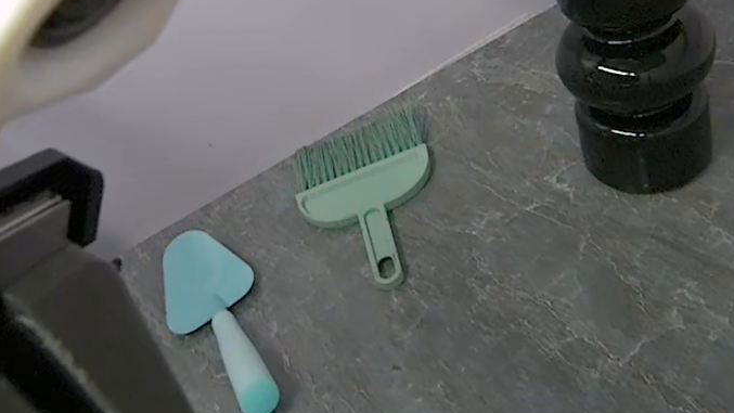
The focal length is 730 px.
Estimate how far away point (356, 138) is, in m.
0.669
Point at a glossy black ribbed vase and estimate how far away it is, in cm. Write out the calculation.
Pixel: (639, 38)
Endpoints: (559, 48), (712, 33)
Apparent span = sqrt((712 - 559)**2 + (48 - 33)**2) = 154 px
True span ~ 9.7 cm
Distance from the camera = focal length * true span / apparent span = 730 * 9.7 / 154 = 46.0 cm
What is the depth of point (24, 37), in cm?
7.2
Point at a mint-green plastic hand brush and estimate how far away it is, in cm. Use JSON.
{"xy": [363, 169], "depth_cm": 62.8}
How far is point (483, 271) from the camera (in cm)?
50.7
